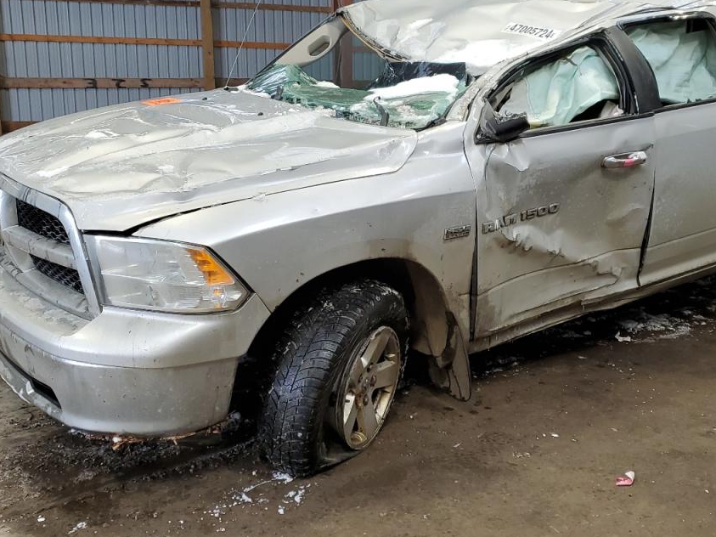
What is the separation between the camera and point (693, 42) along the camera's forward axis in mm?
3907

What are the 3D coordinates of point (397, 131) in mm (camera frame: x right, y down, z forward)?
(154, -535, 2947)

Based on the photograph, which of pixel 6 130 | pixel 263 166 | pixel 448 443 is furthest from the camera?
pixel 6 130

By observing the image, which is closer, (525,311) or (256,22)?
(525,311)

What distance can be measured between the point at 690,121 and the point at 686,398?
1.34 m

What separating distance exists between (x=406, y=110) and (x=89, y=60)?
1197cm

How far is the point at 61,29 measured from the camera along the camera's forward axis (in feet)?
44.1

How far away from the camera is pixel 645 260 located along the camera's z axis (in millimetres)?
3621

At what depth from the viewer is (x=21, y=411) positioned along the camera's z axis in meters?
3.48

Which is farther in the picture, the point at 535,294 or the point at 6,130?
the point at 6,130

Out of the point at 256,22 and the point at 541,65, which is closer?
the point at 541,65

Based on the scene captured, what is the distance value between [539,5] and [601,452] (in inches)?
83.4

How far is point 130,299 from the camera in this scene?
241 centimetres

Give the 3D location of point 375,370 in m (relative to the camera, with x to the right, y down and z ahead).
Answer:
(0.07, 0.39, 2.93)

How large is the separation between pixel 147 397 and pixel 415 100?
1.62 m

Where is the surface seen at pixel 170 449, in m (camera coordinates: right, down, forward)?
(-0.73, 0.71, 3.11)

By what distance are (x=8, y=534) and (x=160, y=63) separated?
41.4 feet

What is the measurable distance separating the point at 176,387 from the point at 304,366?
431mm

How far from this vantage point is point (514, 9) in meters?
3.62

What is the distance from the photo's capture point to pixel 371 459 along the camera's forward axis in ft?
9.83

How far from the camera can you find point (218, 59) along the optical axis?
14.5 meters

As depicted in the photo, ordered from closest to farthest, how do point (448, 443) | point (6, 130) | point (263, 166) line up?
point (263, 166), point (448, 443), point (6, 130)

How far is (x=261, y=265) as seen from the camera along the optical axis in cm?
246
